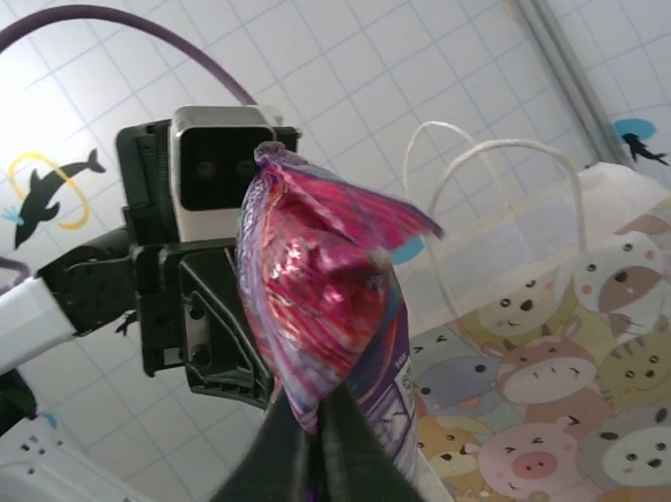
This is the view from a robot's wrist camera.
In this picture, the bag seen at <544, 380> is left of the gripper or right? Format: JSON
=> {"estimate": "right"}
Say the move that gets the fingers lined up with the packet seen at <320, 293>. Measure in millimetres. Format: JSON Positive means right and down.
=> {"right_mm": 0, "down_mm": -31}
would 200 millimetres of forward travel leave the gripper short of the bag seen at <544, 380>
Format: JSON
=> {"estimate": false}
